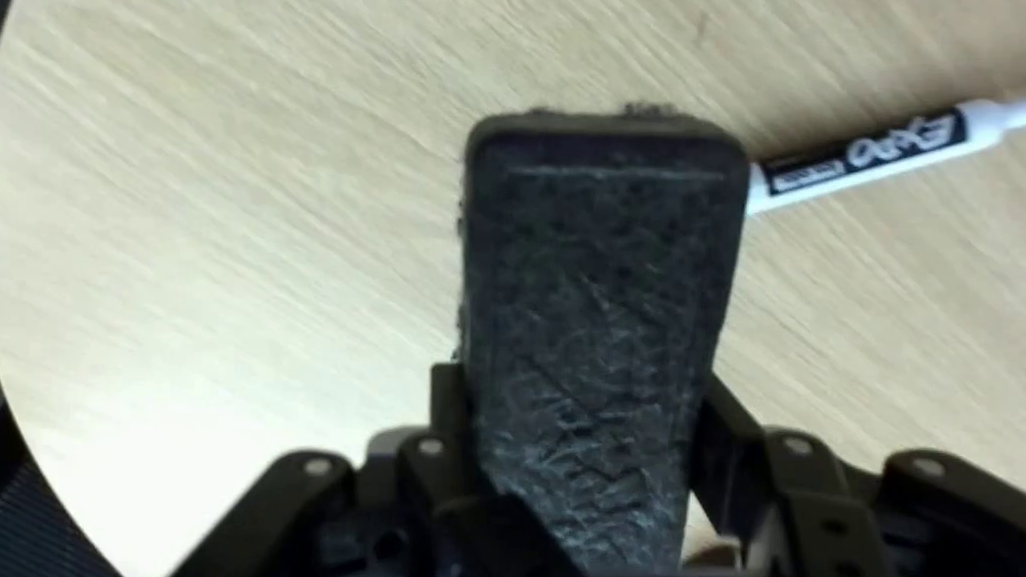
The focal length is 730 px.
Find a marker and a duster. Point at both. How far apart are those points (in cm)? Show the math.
Marker: pixel (876, 159), depth ≈ 24.6 cm
Duster: pixel (598, 335), depth ≈ 13.7 cm
Difference across the image ≈ 13.1 cm
Depth difference = 24.6 − 13.7 = 10.9 cm
Distance = √(difference across the image² + depth difference²) = √(13.1² + 10.9²) = 17.0 cm
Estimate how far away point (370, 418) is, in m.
0.359
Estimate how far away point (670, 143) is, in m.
0.125
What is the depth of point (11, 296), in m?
0.325
